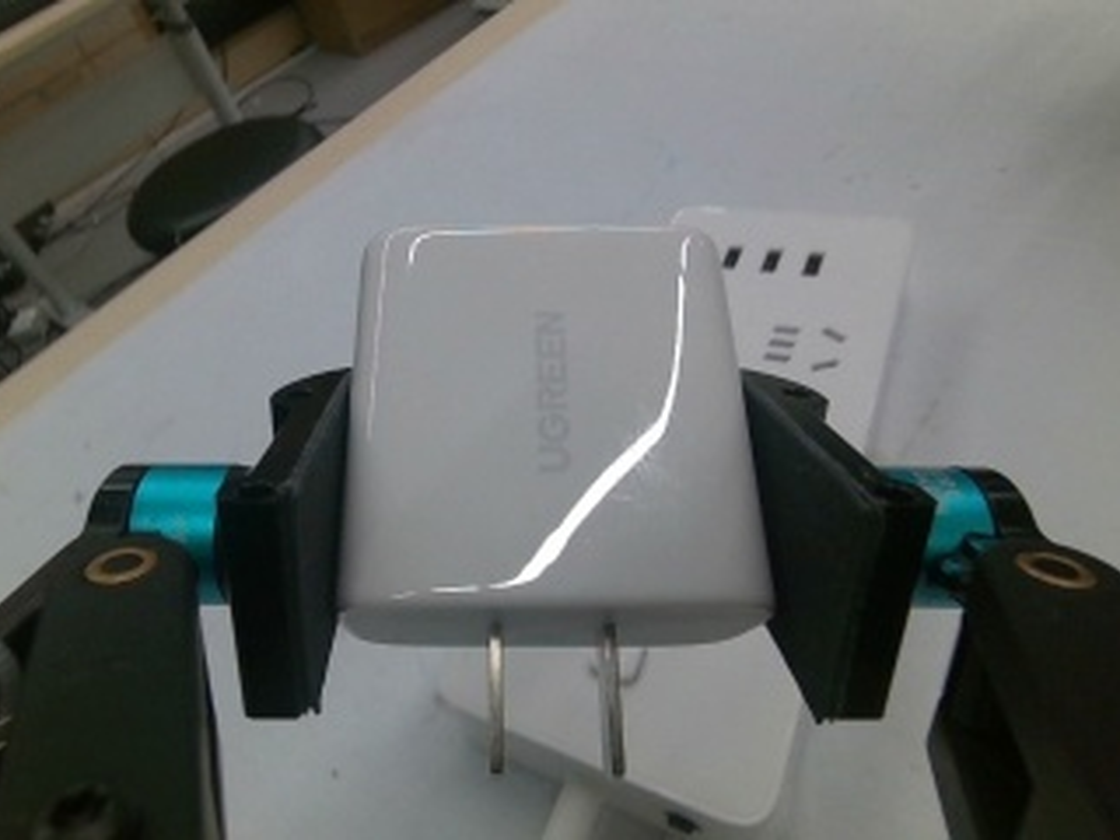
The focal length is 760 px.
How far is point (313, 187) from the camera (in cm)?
49.3
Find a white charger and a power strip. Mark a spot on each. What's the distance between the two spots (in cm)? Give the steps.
White charger: pixel (551, 512), depth ≈ 7.2 cm
Power strip: pixel (813, 267), depth ≈ 26.3 cm
Gap across the image ≈ 12.7 cm
Depth gap = 26.3 - 7.2 = 19.1 cm
Distance = √(gap across the image² + depth gap²) = √(12.7² + 19.1²) = 22.9 cm
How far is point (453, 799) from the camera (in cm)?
20.8
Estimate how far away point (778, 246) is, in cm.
27.4
